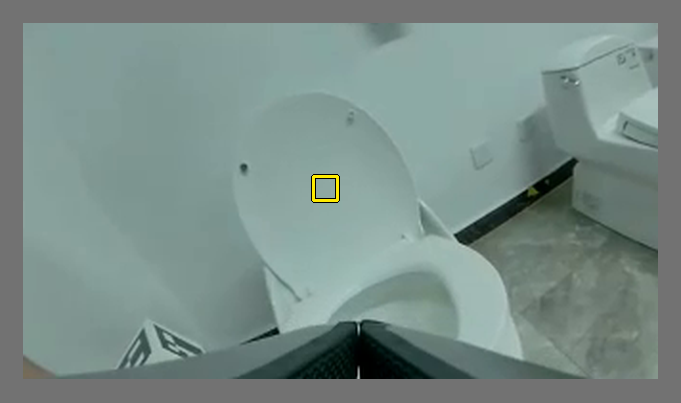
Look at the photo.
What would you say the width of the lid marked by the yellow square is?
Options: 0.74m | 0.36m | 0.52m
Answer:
0.36m
